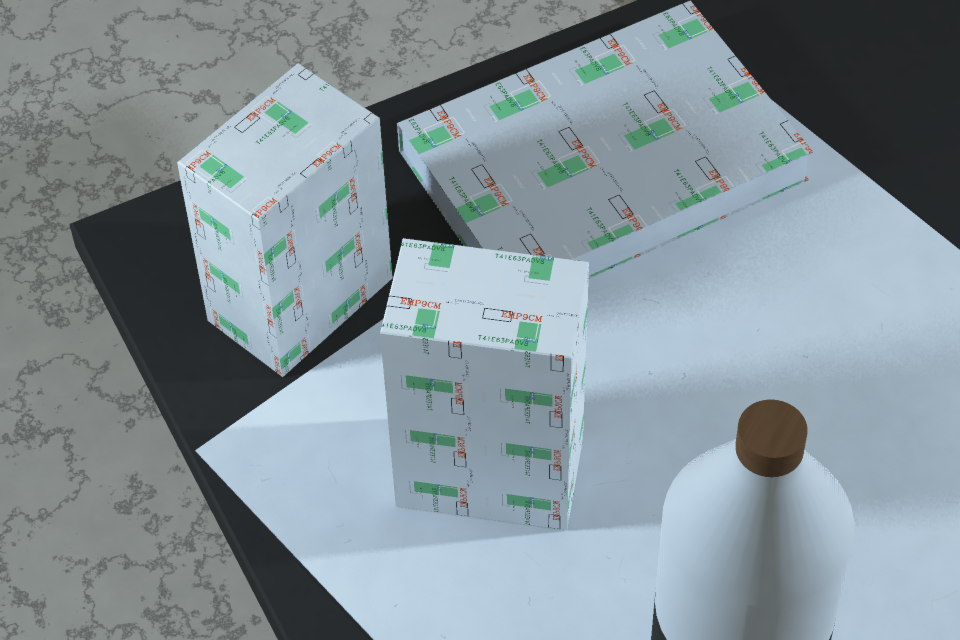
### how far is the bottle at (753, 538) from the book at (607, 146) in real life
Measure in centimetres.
48

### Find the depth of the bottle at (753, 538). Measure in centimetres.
103

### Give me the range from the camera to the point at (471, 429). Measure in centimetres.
127

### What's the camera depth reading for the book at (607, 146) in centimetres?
146

